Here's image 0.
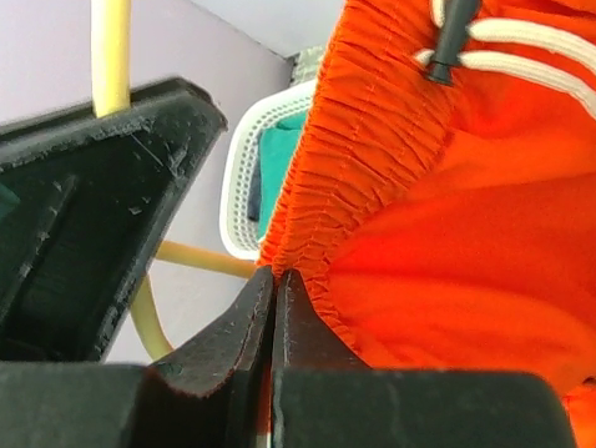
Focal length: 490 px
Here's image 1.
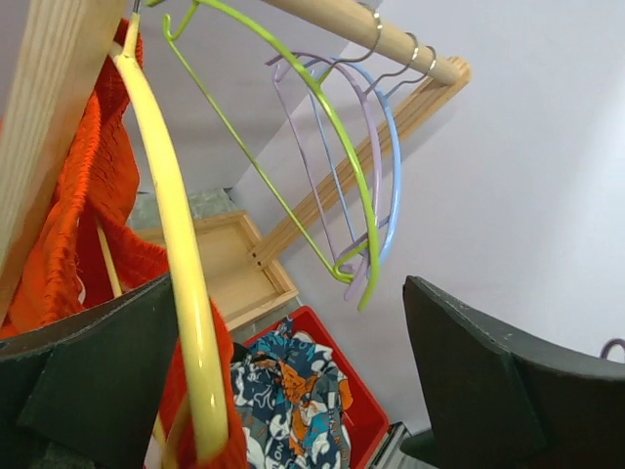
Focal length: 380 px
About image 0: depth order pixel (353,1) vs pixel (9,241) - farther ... Pixel (353,1).
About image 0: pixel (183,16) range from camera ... 0.733 metres.
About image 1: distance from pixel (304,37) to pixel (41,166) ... 0.564 metres.
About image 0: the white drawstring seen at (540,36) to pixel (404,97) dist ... 0.055 metres.
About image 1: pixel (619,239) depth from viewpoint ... 0.593 metres.
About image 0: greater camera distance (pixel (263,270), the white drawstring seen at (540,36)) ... The white drawstring seen at (540,36).
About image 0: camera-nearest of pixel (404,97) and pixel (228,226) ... Pixel (404,97).
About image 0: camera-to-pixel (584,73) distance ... 0.192 metres.
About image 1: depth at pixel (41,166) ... 0.230 metres.
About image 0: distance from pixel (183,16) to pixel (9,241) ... 0.710 metres.
